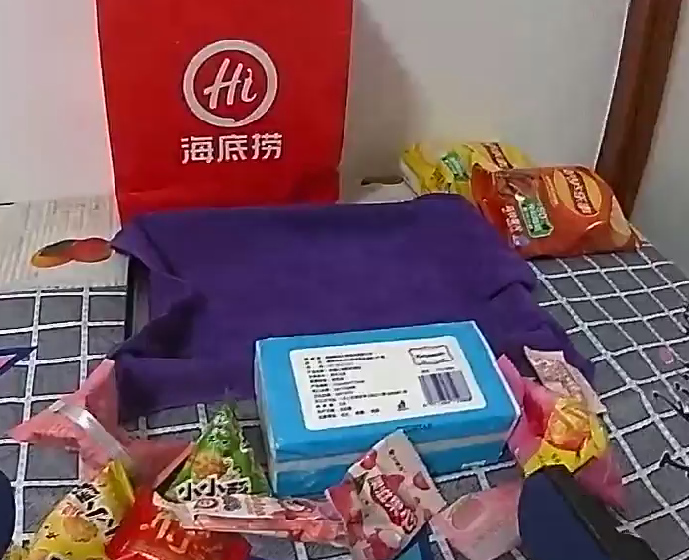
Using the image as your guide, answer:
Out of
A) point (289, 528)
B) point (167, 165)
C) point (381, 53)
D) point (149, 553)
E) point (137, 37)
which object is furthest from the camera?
point (381, 53)

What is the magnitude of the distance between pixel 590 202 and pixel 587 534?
607 mm

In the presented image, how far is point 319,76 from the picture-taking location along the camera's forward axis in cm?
53.7

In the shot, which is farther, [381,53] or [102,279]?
[381,53]

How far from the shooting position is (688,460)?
15.74 inches

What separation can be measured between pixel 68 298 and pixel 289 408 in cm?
25.3

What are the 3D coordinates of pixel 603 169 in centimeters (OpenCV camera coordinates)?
(40.4, -17.0, 87.1)

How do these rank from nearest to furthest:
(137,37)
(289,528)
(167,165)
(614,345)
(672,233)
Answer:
(289,528), (137,37), (614,345), (167,165), (672,233)

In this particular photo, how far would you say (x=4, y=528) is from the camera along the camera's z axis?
88 mm

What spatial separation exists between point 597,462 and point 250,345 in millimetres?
268

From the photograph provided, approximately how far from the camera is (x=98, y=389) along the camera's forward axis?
0.344m

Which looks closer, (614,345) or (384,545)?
(384,545)

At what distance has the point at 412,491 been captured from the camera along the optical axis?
1.165ft

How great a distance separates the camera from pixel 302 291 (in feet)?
1.723

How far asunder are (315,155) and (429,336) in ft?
0.828

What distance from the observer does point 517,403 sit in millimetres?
372

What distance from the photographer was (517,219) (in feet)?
1.965

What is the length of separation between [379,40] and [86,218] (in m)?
0.386

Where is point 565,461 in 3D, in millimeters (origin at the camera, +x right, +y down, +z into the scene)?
(136, 108, 340)

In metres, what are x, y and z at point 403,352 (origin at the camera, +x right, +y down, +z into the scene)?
(0.039, 0.047, 0.395)

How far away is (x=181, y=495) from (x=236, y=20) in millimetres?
381

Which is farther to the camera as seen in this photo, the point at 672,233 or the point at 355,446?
the point at 672,233

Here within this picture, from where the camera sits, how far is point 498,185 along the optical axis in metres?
0.616
